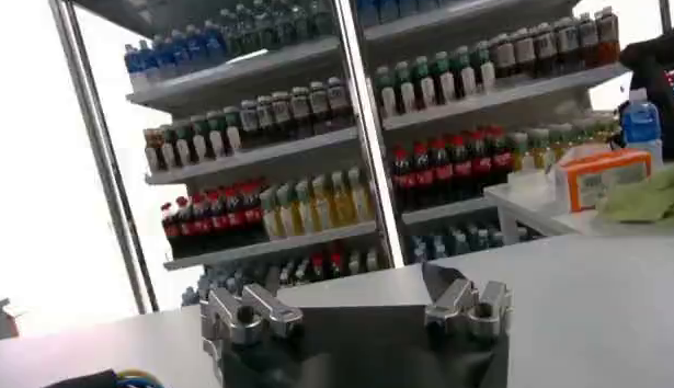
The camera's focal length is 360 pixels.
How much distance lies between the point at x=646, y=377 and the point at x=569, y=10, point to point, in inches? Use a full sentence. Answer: Between the point at x=646, y=377 and the point at x=569, y=10, the distance is 67.3 inches.
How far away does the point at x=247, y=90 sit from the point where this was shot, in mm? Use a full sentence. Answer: From the lens, the point at x=247, y=90 is about 1648 millimeters away.
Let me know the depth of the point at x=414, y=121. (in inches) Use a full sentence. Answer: The range from the camera to the point at x=414, y=121 is 52.3 inches.
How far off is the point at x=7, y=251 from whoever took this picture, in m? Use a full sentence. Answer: Looking through the camera, the point at x=7, y=251 is about 2.353 meters away.
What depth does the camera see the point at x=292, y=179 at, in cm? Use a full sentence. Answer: In this image, the depth of the point at x=292, y=179 is roughly 174.2 centimeters.
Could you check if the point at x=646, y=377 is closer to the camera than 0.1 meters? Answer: no
